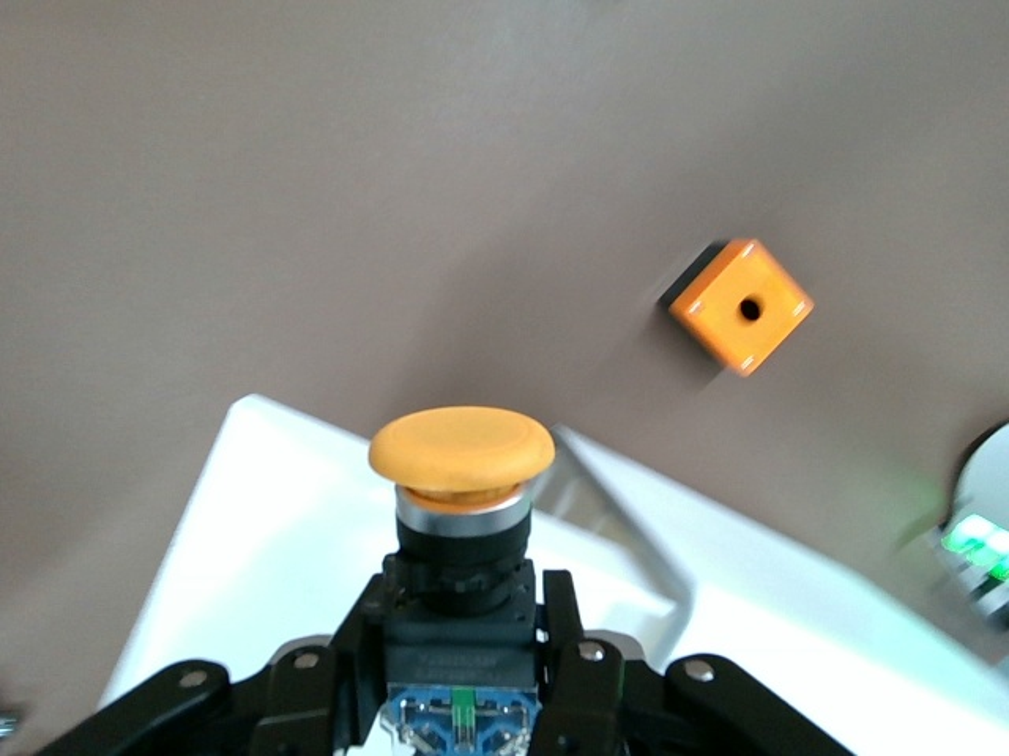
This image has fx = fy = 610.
Would the orange box at (737, 300) be too wide to fit between fingers spread 20 centimetres apart?
A) Yes B) No
B) No
The orange box at (737, 300) is fixed in place; which horizontal direction should the yellow cap at (446, 452) be shifted to reach it?
A) right B) left
A) right
The orange box at (737, 300) is the target. Does the yellow cap at (446, 452) need to go farther from the camera or closer to it to reach it? Choose one.
A) farther B) closer
A) farther
